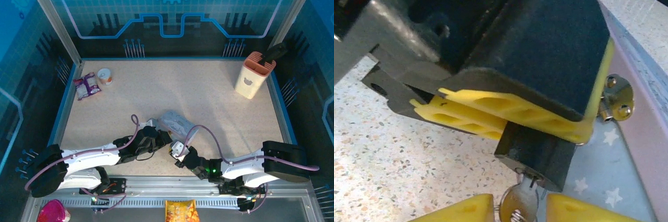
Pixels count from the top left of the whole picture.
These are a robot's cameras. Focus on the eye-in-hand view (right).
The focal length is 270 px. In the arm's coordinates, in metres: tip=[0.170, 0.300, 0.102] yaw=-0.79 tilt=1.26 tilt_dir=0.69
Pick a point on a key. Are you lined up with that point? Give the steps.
Key: pixel (517, 201)
Going straight down, the gripper lands at: (517, 212)
Error right in the picture ≈ -0.001 m
Error up in the picture ≈ 0.004 m
Picture right, in the arm's axes = (cos(yaw), sin(yaw)) = (cos(-0.79), sin(-0.79)) = (0.704, -0.710)
Picture up, in the arm's axes = (-sin(yaw), cos(yaw)) = (0.710, 0.704)
Move = error right × picture right + error up × picture up = -0.001 × (0.704, -0.710) + 0.004 × (0.710, 0.704) = (0.002, 0.004) m
Goal = tip + move = (0.170, 0.300) + (0.002, 0.004) = (0.172, 0.304) m
Distance to move = √(0.002² + 0.004²) = 0.004 m
Lined up (within 0.02 m)? 0.004 < 0.02, so yes
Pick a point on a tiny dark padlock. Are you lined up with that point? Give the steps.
Tiny dark padlock: pixel (537, 152)
Going straight down, the gripper lands at: (517, 212)
Error right in the picture ≈ 0.002 m
Error up in the picture ≈ 0.015 m
Picture right, in the arm's axes = (cos(yaw), sin(yaw)) = (cos(-0.79), sin(-0.79)) = (0.704, -0.710)
Picture up, in the arm's axes = (-sin(yaw), cos(yaw)) = (0.710, 0.704)
Move = error right × picture right + error up × picture up = 0.002 × (0.704, -0.710) + 0.015 × (0.710, 0.704) = (0.012, 0.009) m
Goal = tip + move = (0.170, 0.300) + (0.012, 0.009) = (0.182, 0.309) m
Distance to move = √(0.012² + 0.009²) = 0.015 m
Lined up (within 0.02 m)? 0.015 < 0.02, so yes
